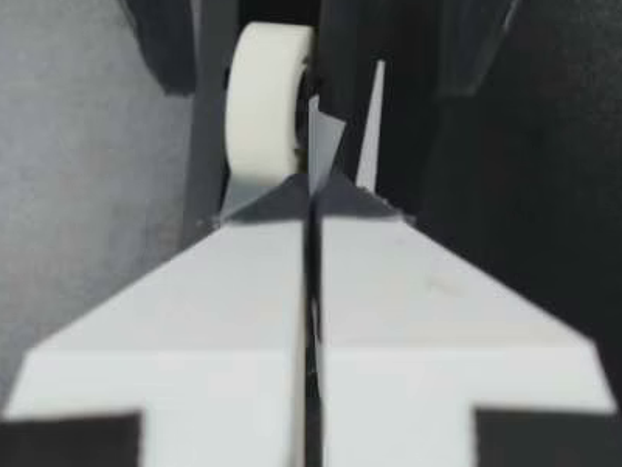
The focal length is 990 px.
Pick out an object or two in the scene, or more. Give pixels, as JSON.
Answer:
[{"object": "white tape roll", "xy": [269, 120]}]

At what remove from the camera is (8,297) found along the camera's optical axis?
0.369 m

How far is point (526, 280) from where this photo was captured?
34.0 centimetres

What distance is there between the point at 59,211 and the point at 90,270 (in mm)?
26

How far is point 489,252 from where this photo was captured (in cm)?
34.3

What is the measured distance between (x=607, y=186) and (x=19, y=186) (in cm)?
21.5

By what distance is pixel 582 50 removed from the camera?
34.5 cm

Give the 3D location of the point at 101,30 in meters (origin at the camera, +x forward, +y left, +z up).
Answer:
(0.375, 0.080, 0.078)

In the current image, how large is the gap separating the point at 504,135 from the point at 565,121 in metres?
0.021

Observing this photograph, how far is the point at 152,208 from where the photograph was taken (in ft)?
1.193

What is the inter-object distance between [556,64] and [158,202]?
0.495 ft

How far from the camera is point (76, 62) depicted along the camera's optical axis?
0.375m

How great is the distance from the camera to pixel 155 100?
36.9cm

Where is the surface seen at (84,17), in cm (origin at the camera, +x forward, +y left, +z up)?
(37.7, 8.7, 8.3)

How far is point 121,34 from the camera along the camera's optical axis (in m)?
0.374
